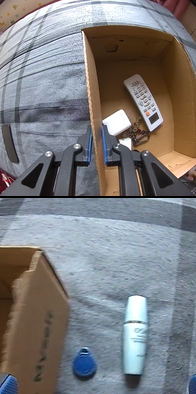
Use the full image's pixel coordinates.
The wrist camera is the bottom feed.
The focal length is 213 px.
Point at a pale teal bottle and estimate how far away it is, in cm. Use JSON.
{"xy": [135, 338], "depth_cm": 22.0}
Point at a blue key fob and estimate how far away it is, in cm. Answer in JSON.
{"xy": [85, 367], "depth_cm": 23.0}
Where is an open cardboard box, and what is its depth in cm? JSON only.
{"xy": [29, 350], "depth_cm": 15.3}
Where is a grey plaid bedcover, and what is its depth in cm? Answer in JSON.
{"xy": [177, 230], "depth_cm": 27.5}
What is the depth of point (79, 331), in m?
0.24
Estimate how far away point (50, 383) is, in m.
0.20
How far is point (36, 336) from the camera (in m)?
0.16
